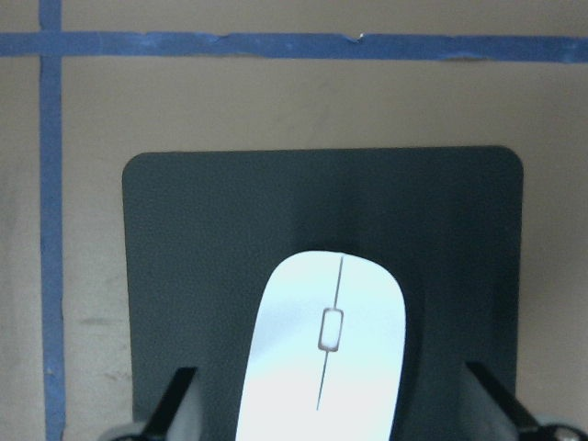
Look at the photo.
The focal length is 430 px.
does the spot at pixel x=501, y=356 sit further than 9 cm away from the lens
yes
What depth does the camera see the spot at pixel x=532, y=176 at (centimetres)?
Close to 17.2 cm.
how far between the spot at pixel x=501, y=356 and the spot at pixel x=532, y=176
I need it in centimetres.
Estimated: 7.5 cm.
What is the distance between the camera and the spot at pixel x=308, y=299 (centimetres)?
The depth is 16.1 cm.
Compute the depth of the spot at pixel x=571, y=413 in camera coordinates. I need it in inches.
Roughly 7.0 in.
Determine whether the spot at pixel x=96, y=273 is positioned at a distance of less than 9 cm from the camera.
no
